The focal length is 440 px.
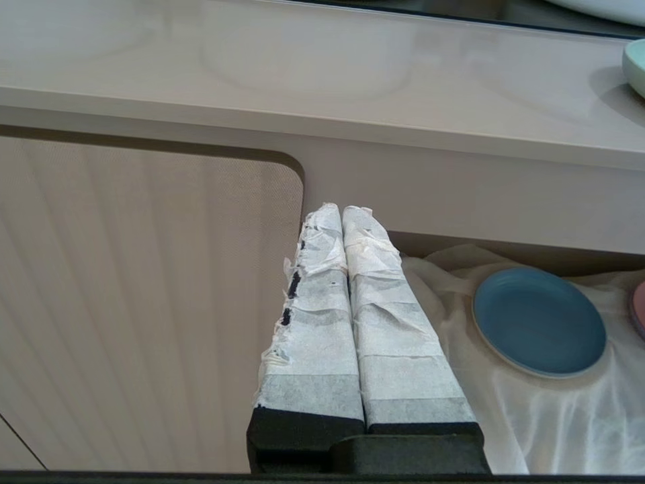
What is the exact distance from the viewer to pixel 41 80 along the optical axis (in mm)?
286

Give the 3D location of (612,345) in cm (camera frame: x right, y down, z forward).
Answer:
(43.8, 15.6, 67.5)

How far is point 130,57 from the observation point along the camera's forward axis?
13.10 inches

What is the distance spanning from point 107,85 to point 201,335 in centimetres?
25.9

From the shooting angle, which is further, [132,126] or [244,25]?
[244,25]

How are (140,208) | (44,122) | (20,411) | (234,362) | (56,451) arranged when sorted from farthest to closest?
(56,451), (20,411), (234,362), (140,208), (44,122)

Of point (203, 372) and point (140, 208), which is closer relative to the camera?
point (140, 208)

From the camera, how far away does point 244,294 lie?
0.404m

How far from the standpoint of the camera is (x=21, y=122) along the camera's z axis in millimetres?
293

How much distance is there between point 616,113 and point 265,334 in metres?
0.366

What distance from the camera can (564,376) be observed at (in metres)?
0.615

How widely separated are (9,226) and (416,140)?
331 millimetres

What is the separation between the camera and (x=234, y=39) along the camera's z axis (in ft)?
1.275

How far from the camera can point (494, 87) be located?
1.221ft

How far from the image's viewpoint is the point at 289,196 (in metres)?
0.326

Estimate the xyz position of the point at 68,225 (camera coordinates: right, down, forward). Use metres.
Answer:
(-0.208, -0.013, 0.347)

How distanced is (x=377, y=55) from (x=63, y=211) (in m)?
0.299

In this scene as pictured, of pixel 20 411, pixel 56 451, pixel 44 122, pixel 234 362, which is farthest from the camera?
pixel 56 451

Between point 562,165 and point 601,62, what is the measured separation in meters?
0.217

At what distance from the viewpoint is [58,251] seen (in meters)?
0.369

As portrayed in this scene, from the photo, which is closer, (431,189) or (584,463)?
(431,189)

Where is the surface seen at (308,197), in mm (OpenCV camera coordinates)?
(-12, -35, 348)

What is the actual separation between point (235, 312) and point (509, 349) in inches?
16.86
